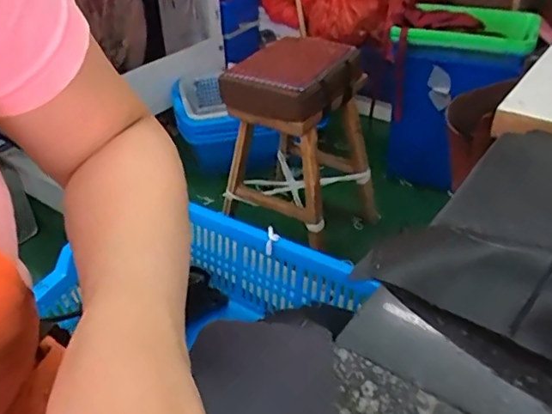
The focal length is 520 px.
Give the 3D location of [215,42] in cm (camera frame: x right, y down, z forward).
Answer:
(-24.1, -65.8, 207.8)

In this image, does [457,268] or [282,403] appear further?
[457,268]

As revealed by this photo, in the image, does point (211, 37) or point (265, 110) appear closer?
point (265, 110)

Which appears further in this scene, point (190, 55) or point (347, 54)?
point (190, 55)

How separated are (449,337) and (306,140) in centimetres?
97.9

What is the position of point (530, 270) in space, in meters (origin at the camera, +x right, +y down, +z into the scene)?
(0.154, 0.038, 0.315)

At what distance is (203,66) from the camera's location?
209.0cm

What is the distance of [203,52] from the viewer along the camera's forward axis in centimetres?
208.1

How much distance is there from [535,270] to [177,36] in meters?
1.994

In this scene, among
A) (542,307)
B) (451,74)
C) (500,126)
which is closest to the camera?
(542,307)

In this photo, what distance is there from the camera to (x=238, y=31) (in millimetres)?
2171

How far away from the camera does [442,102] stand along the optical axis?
160.4 centimetres

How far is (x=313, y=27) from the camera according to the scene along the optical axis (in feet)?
6.817

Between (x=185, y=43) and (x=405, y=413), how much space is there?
2.025 meters

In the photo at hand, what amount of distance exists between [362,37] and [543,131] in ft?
5.249

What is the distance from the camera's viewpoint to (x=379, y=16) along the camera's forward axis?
1966mm

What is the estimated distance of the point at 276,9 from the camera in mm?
2049

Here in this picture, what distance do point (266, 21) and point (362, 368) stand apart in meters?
2.091

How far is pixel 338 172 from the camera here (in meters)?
1.586

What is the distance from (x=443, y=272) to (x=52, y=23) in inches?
11.94

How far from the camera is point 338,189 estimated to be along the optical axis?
166.2 centimetres

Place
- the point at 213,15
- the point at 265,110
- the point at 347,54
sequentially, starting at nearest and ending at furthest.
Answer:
1. the point at 265,110
2. the point at 347,54
3. the point at 213,15

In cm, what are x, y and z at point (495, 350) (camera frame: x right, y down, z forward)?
(12.4, 8.1, 29.4)
